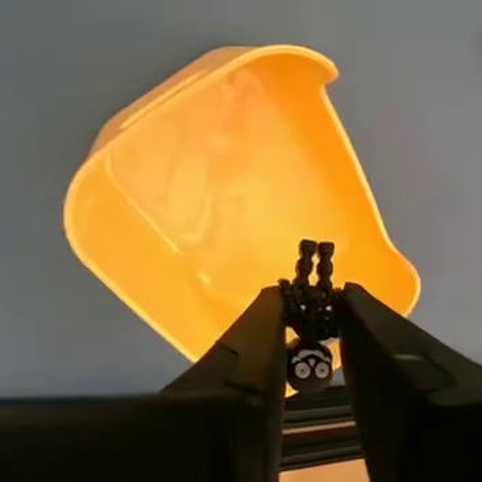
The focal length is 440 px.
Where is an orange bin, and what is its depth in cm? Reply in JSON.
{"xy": [230, 201], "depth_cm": 21.4}
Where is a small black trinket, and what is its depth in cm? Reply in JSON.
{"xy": [309, 289], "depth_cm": 10.4}
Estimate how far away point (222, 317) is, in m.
0.237
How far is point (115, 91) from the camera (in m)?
0.174
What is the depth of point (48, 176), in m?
0.183
